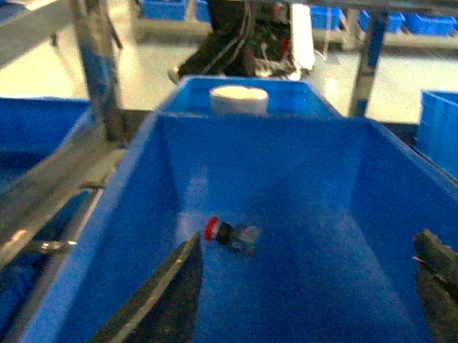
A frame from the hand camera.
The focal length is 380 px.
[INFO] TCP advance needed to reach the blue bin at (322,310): 9.1 inches
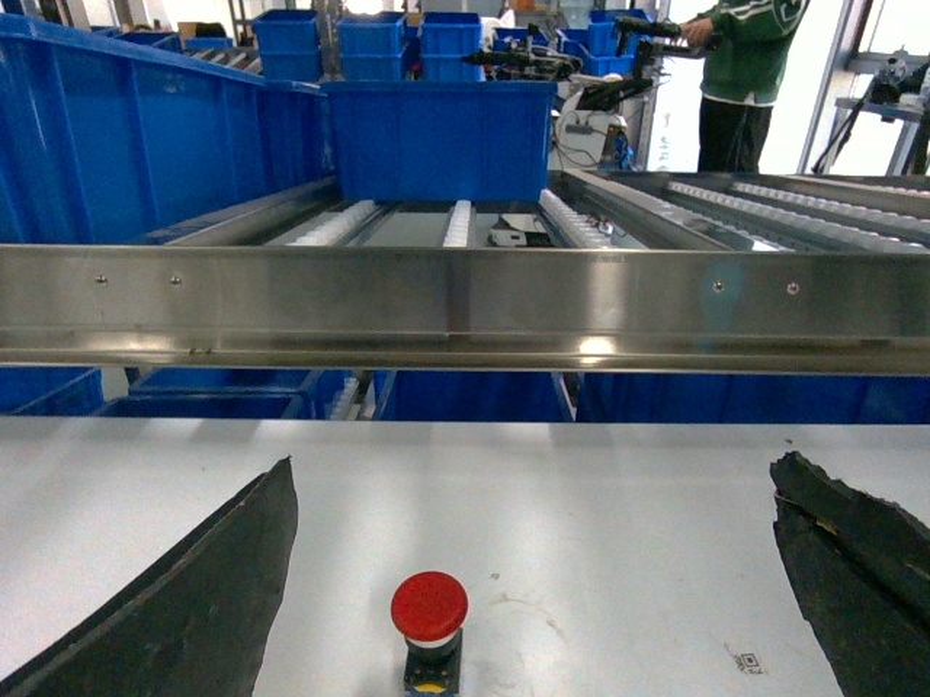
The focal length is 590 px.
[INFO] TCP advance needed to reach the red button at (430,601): 4.4 inches
